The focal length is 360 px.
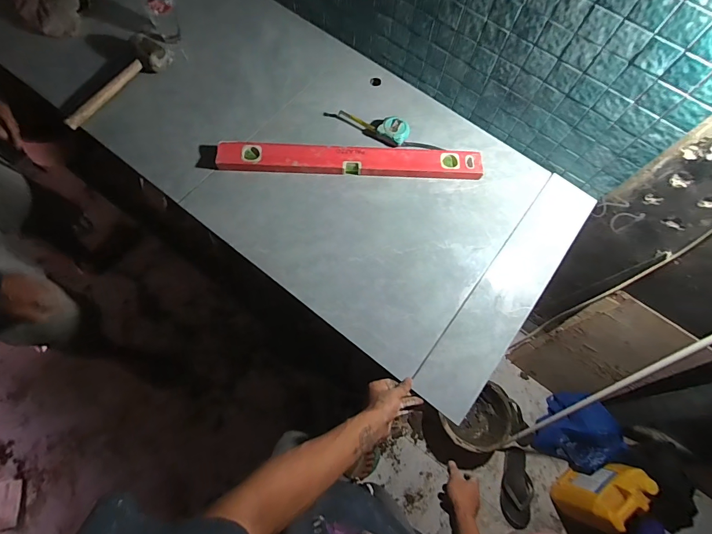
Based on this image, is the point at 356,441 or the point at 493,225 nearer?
the point at 356,441

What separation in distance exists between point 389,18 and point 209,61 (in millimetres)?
449

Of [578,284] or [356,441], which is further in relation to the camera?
[578,284]

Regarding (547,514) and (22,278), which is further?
(547,514)

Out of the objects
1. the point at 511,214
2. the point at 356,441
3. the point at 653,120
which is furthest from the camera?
the point at 511,214

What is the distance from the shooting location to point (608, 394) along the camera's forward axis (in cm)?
127.0

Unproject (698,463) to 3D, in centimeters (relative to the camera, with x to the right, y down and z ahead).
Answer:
(130.3, 74.6, 138.7)

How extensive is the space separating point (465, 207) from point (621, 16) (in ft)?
1.275

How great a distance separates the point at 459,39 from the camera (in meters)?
0.744

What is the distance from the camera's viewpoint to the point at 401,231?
30.23 inches

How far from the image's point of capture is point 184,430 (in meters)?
1.319

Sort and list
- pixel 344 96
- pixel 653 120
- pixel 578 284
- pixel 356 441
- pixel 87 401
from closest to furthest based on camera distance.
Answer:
pixel 356 441, pixel 653 120, pixel 344 96, pixel 578 284, pixel 87 401

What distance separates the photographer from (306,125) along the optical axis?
0.849m

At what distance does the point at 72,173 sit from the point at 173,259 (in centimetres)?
62.3

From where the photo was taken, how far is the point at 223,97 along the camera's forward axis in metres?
0.869

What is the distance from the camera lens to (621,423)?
153.9 cm

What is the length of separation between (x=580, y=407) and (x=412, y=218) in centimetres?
110.5

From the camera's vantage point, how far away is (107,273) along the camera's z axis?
4.749ft

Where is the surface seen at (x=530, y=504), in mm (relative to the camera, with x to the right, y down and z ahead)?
(647, 882, 1352)

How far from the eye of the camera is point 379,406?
59.4 centimetres

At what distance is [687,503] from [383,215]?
1.822 meters

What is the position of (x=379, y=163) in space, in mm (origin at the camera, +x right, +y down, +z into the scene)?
(51, -226, 795)

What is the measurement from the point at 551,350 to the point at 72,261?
181.2 cm
